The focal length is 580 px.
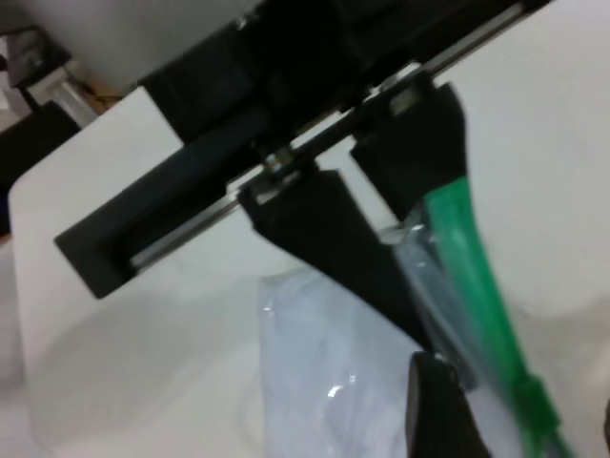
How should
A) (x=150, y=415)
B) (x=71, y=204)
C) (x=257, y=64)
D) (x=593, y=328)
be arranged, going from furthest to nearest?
1. (x=71, y=204)
2. (x=150, y=415)
3. (x=593, y=328)
4. (x=257, y=64)

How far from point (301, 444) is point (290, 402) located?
0.029m

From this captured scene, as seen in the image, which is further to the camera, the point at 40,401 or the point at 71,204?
the point at 71,204

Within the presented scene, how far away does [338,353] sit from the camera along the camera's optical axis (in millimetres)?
372

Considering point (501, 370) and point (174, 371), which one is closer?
point (501, 370)

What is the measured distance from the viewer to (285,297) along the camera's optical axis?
422mm

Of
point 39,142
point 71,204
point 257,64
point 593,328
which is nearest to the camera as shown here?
point 257,64

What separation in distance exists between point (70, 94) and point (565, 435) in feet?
4.092

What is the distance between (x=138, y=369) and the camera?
0.452 metres

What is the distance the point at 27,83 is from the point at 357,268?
119.4cm

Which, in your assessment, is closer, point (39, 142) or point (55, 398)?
point (55, 398)

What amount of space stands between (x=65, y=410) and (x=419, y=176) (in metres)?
0.406

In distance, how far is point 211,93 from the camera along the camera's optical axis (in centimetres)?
15.2

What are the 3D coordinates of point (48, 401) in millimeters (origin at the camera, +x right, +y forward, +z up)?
(-207, 482, -138)

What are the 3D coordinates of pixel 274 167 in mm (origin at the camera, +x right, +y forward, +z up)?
(-7, 163, 19)

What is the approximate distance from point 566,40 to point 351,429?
0.328 meters

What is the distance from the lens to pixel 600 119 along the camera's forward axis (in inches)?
15.12

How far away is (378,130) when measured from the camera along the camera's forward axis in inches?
6.36

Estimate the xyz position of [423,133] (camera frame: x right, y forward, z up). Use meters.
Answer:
(0.034, 0.160, 0.028)

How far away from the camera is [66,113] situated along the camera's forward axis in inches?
51.72

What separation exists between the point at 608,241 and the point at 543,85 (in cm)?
14.7

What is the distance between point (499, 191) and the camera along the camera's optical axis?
1.274 ft

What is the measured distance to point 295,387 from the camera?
1.224 ft
